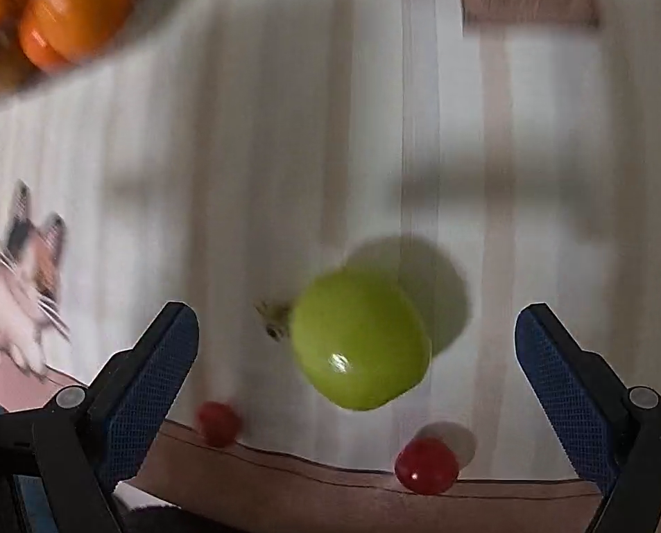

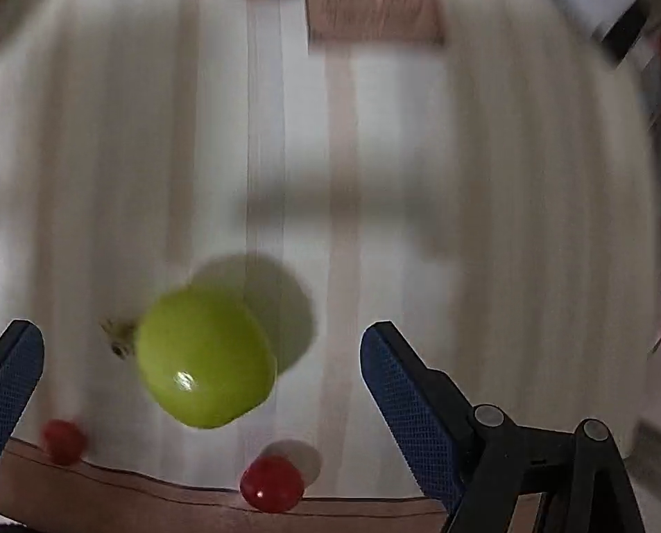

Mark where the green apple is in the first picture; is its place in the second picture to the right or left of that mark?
Left.

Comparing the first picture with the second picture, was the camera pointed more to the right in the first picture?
No.

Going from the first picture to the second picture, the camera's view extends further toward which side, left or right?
Right.

